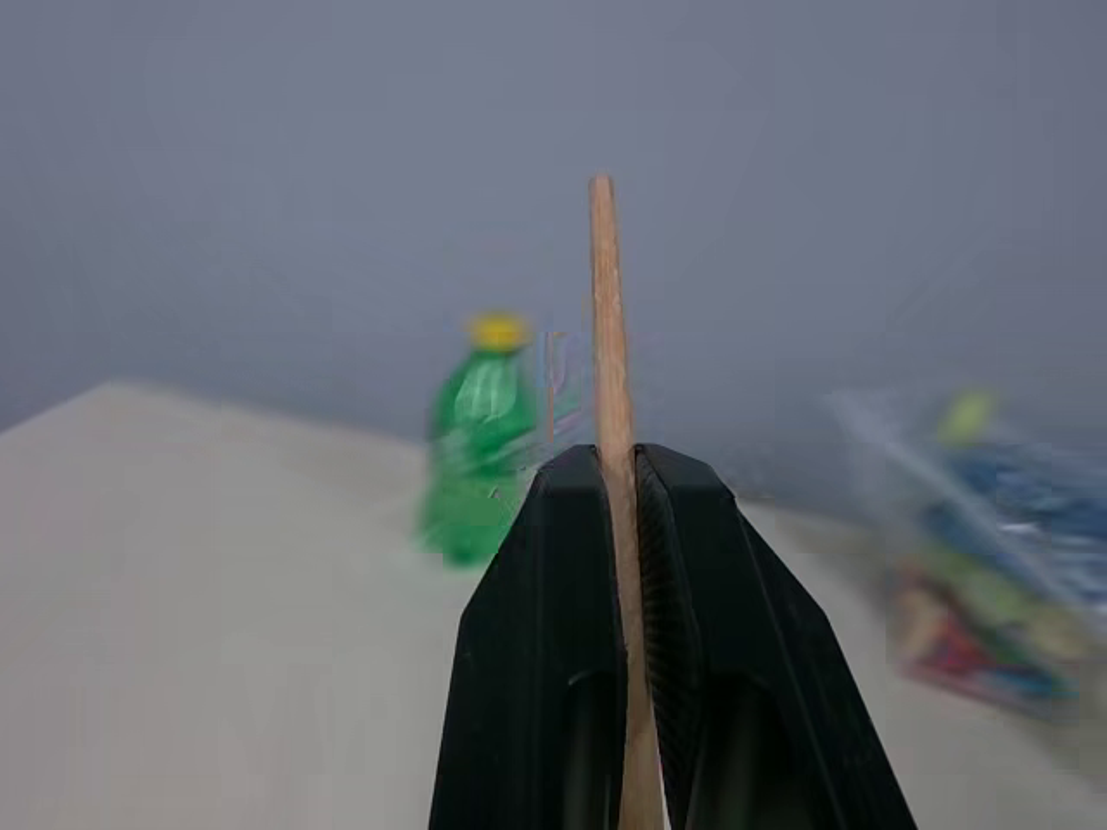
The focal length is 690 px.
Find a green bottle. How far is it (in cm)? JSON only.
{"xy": [486, 414], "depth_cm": 40.2}
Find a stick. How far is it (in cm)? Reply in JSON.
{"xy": [613, 379], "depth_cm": 10.7}
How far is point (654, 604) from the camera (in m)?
0.078
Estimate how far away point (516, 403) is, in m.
0.409
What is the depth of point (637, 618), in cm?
8.3
